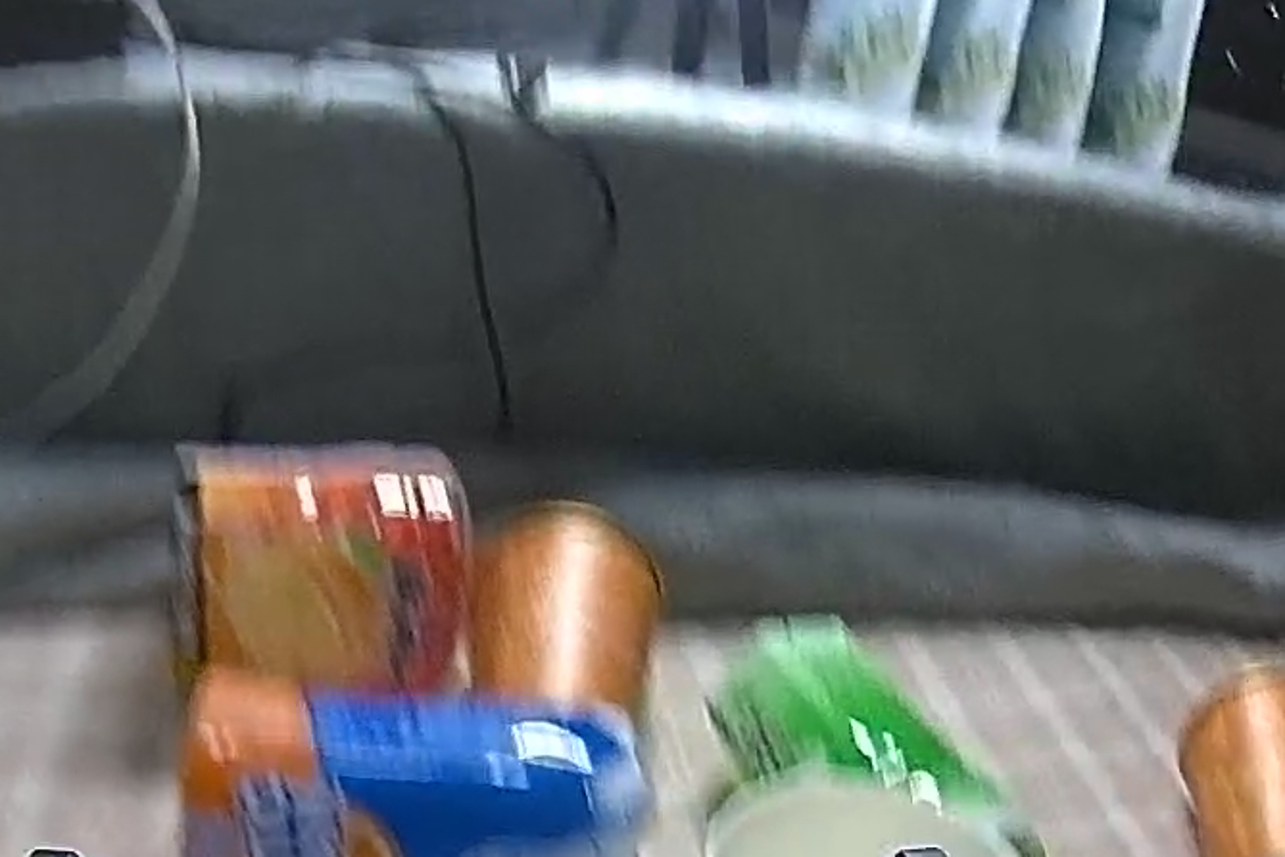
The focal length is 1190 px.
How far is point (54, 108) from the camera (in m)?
0.41
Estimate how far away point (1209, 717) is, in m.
0.38
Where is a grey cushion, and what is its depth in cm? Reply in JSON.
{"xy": [513, 314], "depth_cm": 46.6}
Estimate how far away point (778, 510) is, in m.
0.49
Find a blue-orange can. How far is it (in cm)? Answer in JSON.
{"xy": [417, 823], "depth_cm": 29.9}
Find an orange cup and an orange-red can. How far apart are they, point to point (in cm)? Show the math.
Orange cup: pixel (1266, 804), depth ≈ 32.8 cm
Orange-red can: pixel (331, 573), depth ≈ 37.3 cm
Gap in the image plane ≈ 31.9 cm
Depth gap = 37.3 − 32.8 = 4.5 cm
Straight-line distance = √(gap in the image plane² + depth gap²) = √(31.9² + 4.5²) = 32.2 cm
